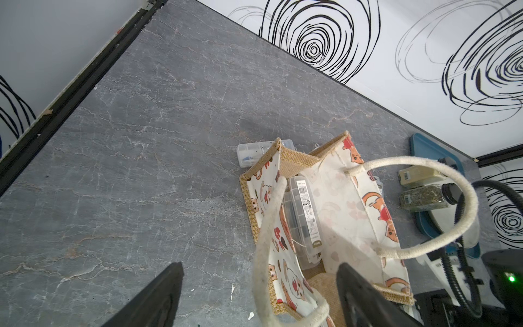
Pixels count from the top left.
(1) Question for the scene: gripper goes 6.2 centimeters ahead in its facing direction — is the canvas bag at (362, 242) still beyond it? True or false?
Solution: true
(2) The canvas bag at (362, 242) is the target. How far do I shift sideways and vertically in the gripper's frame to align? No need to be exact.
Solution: right by 16 centimeters; down by 14 centimeters
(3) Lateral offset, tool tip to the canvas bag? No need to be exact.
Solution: right by 16 centimeters
